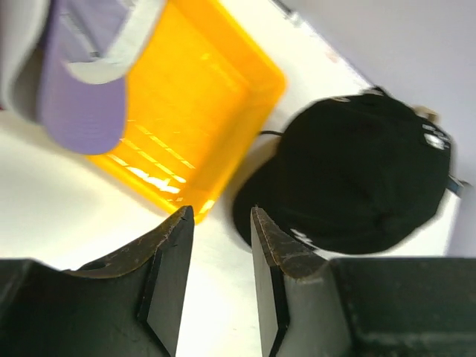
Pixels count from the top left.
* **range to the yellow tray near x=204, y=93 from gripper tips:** 305 millimetres.
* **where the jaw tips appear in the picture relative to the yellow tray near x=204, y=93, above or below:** Below.
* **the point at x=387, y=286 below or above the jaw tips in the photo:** Below.
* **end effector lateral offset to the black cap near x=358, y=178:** Right: 118 millimetres.
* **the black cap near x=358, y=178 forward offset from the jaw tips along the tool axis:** 87 millimetres.
